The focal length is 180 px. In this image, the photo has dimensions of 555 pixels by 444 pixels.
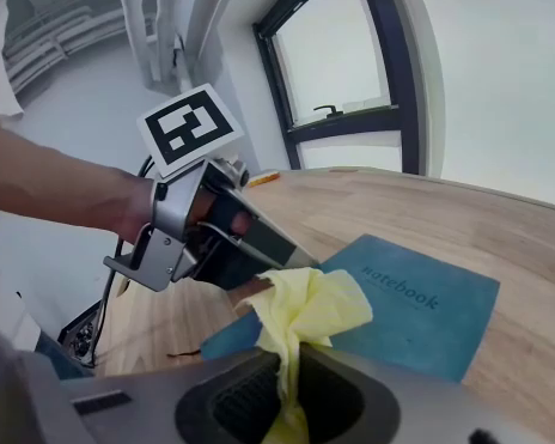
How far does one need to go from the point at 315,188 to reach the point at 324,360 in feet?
1.421

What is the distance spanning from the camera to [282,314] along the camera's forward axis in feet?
0.313

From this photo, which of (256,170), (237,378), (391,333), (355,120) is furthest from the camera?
(256,170)

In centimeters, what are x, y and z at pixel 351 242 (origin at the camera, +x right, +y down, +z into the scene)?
(9.1, 2.4, 21.1)

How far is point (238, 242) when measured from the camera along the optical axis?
13.1 cm

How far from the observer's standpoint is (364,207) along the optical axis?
0.288 meters

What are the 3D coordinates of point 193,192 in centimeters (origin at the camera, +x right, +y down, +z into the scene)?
(-5.3, -2.0, 11.1)

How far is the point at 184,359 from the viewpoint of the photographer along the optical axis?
0.124m

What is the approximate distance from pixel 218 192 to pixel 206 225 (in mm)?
27

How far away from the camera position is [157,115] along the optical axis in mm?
116

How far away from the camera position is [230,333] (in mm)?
133

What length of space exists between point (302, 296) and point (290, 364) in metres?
0.040

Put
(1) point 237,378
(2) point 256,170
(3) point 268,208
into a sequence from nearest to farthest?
(1) point 237,378 → (3) point 268,208 → (2) point 256,170

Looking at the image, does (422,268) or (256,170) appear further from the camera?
(256,170)

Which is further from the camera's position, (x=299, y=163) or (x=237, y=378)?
(x=299, y=163)

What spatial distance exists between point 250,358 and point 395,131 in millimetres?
919

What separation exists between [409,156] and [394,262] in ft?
2.302

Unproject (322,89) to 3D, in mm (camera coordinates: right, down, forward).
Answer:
(244, -789, 952)

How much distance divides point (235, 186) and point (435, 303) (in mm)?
168

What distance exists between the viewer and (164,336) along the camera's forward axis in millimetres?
155

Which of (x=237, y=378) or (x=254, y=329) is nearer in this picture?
(x=237, y=378)

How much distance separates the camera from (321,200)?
37.3cm

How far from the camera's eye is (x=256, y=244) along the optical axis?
133 mm
